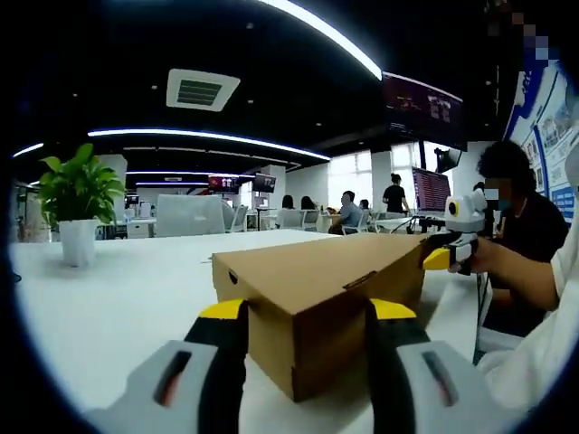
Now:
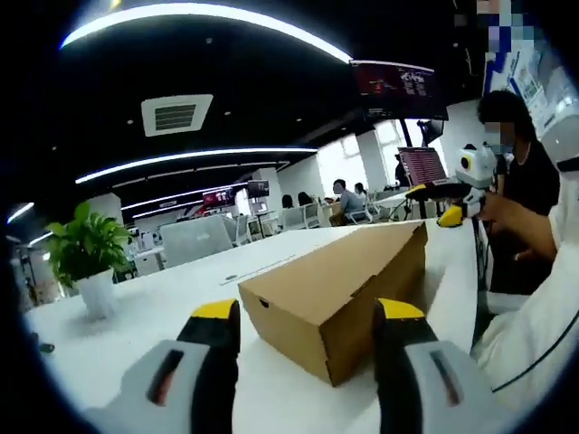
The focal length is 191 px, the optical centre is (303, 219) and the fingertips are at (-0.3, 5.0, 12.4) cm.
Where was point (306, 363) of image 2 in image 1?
[266, 364]
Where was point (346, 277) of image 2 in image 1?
[337, 269]
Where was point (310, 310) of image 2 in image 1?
[287, 296]
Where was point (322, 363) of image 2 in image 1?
[287, 369]
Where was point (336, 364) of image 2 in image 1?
[306, 374]
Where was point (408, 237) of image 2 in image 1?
[414, 245]
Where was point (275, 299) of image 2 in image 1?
[248, 277]
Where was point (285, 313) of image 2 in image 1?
[255, 293]
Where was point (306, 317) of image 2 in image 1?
[279, 303]
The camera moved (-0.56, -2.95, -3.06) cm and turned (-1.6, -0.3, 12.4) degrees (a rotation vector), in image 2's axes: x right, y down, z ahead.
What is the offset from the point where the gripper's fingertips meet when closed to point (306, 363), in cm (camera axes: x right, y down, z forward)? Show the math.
Match in image 1: (266, 364)
Lens distortion: too large to triangulate
Depth by eye: about 15.5 cm
Right of the camera: about 0.3 cm
Down from the camera: about 14.7 cm
Offset = (right, down, depth) - fingertips = (0.3, 14.7, 15.5) - (-0.3, 5.0, 12.4) = (0.6, 9.7, 3.1) cm
If I closed now, would that point be between the fingertips? no
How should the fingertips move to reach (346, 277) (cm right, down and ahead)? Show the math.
Match in image 1: (337, 269)
Lens distortion: too large to triangulate
Depth by eye: about 18.9 cm
Right of the camera: about 4.5 cm
Down from the camera: about 6.0 cm
Offset = (right, down, depth) - fingertips = (4.5, 6.0, 18.9) - (-0.3, 5.0, 12.4) = (4.8, 1.0, 6.5) cm
If I closed now, would that point be between the fingertips? no
